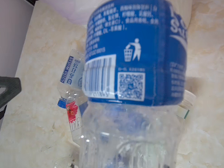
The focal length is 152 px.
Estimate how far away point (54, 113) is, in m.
0.501
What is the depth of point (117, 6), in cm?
7.1
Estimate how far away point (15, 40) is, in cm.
68.6
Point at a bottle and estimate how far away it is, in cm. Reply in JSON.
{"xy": [133, 76], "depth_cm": 6.5}
